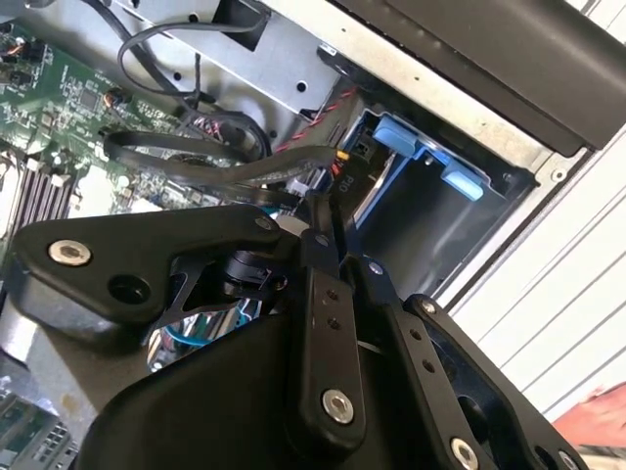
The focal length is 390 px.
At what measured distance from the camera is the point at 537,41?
0.396 feet

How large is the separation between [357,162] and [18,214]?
0.327 meters

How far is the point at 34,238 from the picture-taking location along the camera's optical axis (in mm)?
70

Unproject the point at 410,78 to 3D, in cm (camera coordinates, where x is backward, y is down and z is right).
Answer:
(-12.8, -5.1, 3.3)

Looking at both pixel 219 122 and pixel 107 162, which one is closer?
pixel 219 122

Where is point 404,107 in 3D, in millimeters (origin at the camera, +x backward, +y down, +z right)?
(-150, -49, 36)

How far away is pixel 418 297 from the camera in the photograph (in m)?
0.118

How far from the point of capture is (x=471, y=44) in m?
0.121

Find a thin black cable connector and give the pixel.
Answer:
[342,187]

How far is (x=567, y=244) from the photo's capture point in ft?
1.014

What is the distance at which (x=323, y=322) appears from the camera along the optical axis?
8.4 cm

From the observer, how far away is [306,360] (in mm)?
72

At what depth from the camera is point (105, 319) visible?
6.5 cm

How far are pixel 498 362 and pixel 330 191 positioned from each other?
0.303m

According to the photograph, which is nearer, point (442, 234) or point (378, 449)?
point (378, 449)

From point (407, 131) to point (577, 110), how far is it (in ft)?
0.184

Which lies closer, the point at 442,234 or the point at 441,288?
the point at 441,288
